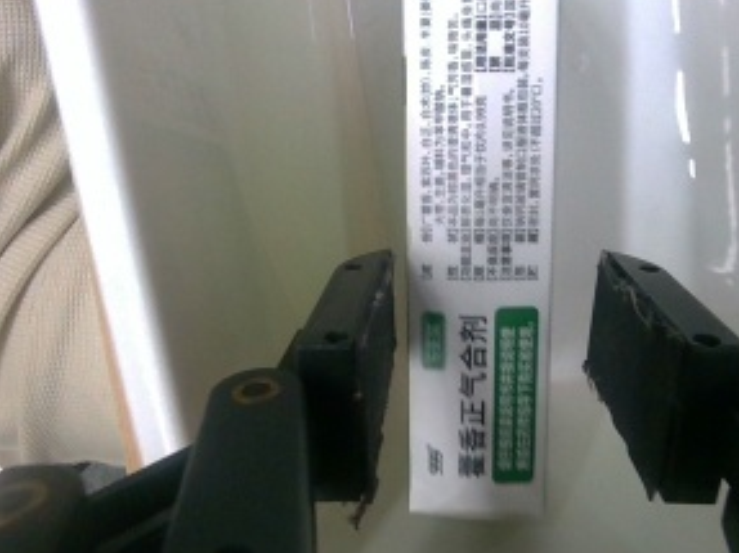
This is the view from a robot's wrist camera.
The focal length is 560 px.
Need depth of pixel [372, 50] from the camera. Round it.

0.20 m.

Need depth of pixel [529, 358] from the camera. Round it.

0.11 m.

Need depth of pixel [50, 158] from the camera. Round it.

0.27 m.

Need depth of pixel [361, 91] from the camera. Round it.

0.20 m.

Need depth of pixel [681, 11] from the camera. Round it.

0.17 m.

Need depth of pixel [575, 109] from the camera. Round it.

0.18 m.

